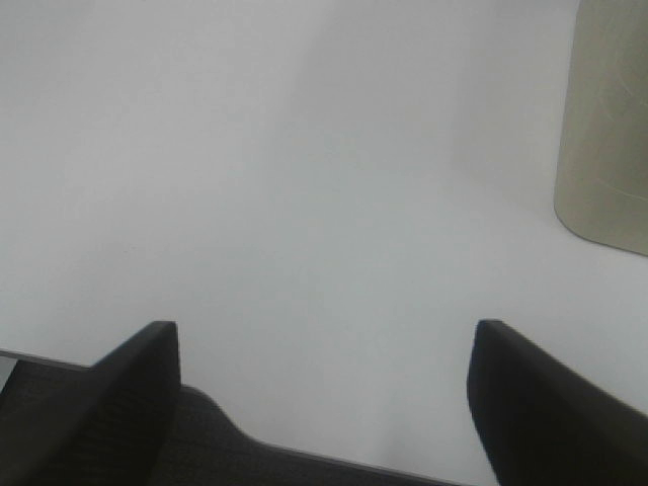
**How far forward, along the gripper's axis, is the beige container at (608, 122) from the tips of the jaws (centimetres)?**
About 21.3 centimetres, forward only.

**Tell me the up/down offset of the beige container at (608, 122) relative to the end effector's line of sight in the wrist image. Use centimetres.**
About 1.9 centimetres up.

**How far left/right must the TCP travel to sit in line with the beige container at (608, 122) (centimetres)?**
18.0 centimetres to the right, approximately.

